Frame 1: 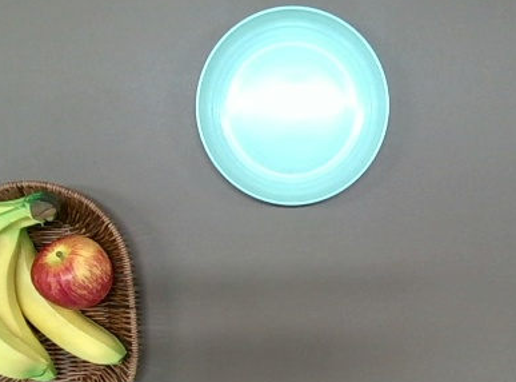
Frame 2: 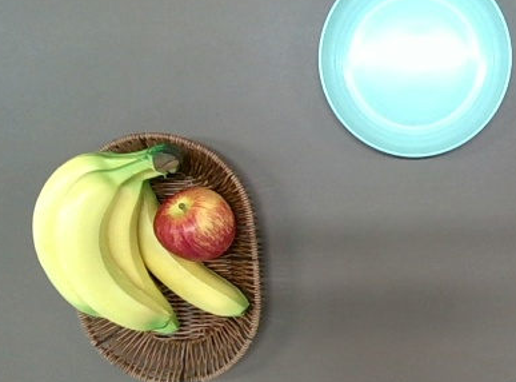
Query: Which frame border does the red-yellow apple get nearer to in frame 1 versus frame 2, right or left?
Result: Left
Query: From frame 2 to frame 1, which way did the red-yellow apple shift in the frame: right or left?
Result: Left
